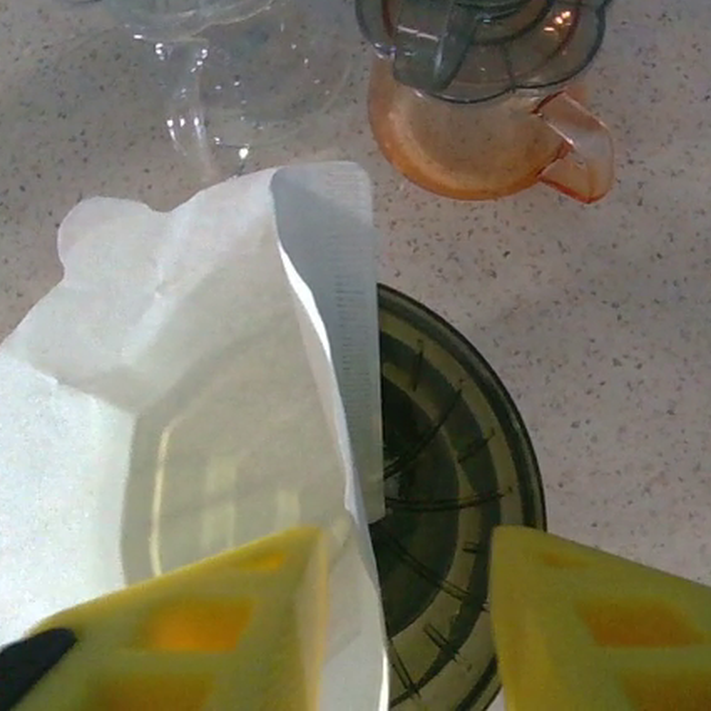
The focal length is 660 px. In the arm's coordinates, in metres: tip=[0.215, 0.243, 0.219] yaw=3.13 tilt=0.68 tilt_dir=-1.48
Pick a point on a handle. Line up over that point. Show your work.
Handle: pixel (566, 116)
Where the gripper would land: (431, 518)
Error right in the image ≈ 0.051 m
Error up in the image ≈ 0.143 m
Image right, in the arm's axes = (cos(yaw), sin(yaw)) = (cos(3.13), sin(3.13)) = (-1.000, 0.012)
Image up, in the arm's axes = (-sin(yaw), cos(yaw)) = (-0.012, -1.000)
Move = error right × image right + error up × image up = 0.051 × (-1.000, 0.012) + 0.143 × (-0.012, -1.000) = (-0.053, -0.142) m
Target = tip + move = (0.215, 0.243) + (-0.053, -0.142) = (0.162, 0.101) m
Length of the move = √((-0.053)² + (-0.142)²) = 0.152 m
Lined up already (within 0.02 m)? 0.152 ≥ 0.02, so no
